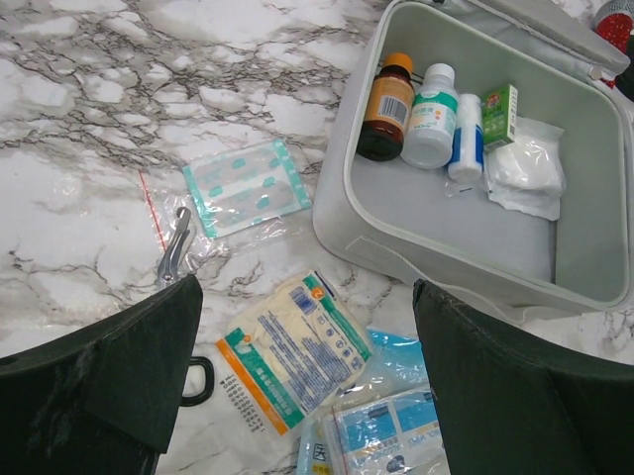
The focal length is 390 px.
The forward offset of the gauze pack from the gripper's fingertips along the gripper's axis is 0.217 metres.
Relative to the gripper, the brown bottle at <384, 103> is on the right.
Of the two candidates, the slim tube and the teal plaster sachet, the one nearest the TCP is the teal plaster sachet.
The side-to-side move that centers the gripper on the green box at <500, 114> is 0.180 metres to the right.
Measured at the fingertips, my distance to the white bottle at <432, 114> is 0.252 metres.
In this image, the gauze pack sits on the gripper's right.
In the pointing direction, the distance still to close between the jaws and the brown bottle at <384, 103> is 0.217 metres.
The gripper's remaining advance to be level with the cream packet is 0.042 metres.
